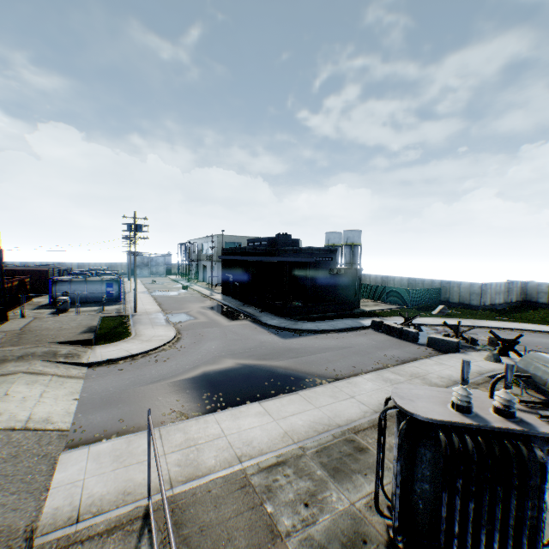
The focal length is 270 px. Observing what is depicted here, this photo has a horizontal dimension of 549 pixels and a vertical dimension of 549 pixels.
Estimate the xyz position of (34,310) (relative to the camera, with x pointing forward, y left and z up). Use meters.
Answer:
(27.45, 23.98, -3.56)

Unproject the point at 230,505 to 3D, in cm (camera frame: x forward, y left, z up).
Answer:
(643, 104, -542)

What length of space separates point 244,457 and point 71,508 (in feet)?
13.6

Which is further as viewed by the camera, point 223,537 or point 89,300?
point 89,300

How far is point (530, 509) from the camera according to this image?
494 centimetres

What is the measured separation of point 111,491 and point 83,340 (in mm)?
12896

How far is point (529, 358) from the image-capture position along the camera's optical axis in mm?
5906

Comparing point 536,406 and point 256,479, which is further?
point 256,479

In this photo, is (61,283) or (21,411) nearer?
(21,411)

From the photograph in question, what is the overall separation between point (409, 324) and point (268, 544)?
23.9 metres

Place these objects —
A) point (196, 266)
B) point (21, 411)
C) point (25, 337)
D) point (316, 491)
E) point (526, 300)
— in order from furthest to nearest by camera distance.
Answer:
point (196, 266) → point (526, 300) → point (25, 337) → point (21, 411) → point (316, 491)

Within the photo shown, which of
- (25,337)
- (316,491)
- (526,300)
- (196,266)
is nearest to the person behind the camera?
(316,491)

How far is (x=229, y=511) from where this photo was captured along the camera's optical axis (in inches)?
247

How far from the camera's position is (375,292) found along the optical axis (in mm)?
39531

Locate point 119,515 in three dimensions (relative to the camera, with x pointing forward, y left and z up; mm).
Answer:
(6129, 3457, -5372)

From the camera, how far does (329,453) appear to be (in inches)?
325

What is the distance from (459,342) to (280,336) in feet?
41.9

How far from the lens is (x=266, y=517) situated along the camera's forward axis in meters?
6.16

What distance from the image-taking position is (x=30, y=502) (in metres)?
6.31

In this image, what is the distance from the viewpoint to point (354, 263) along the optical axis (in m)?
61.4

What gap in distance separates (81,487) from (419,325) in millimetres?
24298

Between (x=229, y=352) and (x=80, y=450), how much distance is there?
9585mm

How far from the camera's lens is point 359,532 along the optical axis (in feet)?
19.3
